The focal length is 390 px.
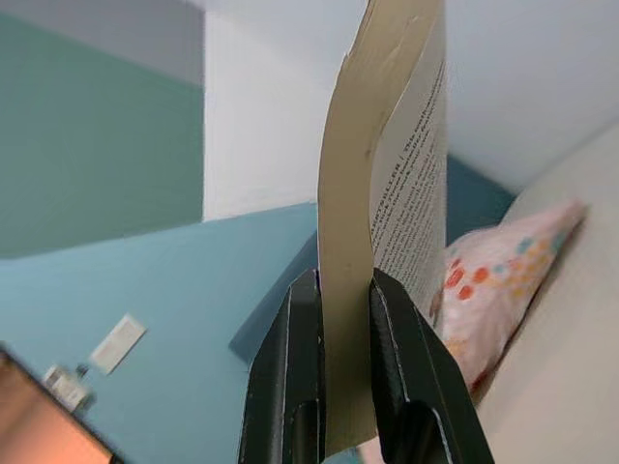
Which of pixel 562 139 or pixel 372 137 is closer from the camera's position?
pixel 372 137

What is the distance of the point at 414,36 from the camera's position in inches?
3.87

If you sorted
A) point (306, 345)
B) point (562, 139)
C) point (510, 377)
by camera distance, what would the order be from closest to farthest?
point (306, 345) < point (510, 377) < point (562, 139)

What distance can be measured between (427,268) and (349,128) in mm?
92

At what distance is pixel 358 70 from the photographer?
8.9cm

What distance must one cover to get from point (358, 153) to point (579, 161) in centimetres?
103.9

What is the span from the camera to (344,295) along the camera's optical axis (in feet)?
0.285

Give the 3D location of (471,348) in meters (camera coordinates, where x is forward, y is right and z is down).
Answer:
(0.688, 0.284, 0.213)

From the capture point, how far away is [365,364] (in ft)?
0.297

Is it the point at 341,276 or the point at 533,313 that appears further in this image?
the point at 533,313

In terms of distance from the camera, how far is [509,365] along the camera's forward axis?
2.182ft

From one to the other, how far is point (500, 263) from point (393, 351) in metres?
0.737

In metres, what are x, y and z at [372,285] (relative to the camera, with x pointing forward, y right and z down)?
(0.090, 0.014, 0.013)

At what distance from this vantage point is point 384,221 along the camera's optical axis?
0.376 ft

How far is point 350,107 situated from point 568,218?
0.779 m

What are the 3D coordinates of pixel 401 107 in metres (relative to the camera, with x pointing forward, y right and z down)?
(0.099, 0.023, -0.030)

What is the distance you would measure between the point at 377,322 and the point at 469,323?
69.5 centimetres

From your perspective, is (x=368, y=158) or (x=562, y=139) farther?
(x=562, y=139)

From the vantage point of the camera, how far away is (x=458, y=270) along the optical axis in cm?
79.4

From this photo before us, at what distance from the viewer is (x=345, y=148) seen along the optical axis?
0.289ft

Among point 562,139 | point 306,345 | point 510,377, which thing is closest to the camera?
point 306,345

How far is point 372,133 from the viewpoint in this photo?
92 millimetres
